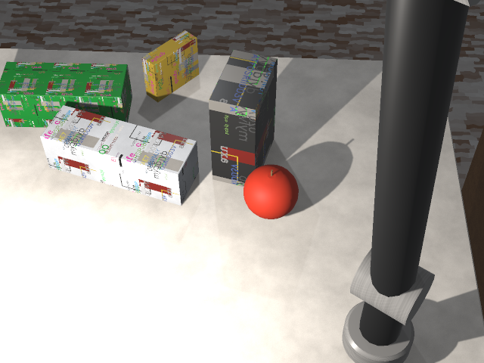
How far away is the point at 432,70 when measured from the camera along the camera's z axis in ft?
1.54

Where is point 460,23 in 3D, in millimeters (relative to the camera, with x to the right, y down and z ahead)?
(128, -93, 445)

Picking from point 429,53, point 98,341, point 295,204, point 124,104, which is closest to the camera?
point 429,53

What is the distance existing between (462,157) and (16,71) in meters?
1.36

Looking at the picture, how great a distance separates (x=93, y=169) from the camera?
3.520ft

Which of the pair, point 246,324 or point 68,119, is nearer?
point 246,324

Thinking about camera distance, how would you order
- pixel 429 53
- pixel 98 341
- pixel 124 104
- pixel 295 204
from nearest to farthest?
1. pixel 429 53
2. pixel 98 341
3. pixel 295 204
4. pixel 124 104

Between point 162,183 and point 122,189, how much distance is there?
0.08 m

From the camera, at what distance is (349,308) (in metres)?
0.96

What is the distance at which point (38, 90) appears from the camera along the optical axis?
1.12 m

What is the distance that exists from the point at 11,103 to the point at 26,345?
0.38 m

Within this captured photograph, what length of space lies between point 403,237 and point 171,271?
0.41 metres

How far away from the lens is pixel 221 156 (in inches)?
41.32

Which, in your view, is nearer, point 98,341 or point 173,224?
point 98,341

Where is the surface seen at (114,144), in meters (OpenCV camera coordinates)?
(-0.177, -0.052, 1.049)

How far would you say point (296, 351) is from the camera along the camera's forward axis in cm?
92.2

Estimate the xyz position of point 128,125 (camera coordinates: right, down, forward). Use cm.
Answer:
(-16.0, -8.0, 107.2)

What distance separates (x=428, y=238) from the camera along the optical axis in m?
1.03

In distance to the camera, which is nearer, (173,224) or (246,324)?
(246,324)

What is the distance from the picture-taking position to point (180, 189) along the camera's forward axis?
1.04 m

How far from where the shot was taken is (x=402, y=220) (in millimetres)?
646

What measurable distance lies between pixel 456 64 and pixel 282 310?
1.765ft

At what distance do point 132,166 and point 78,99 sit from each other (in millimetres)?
156
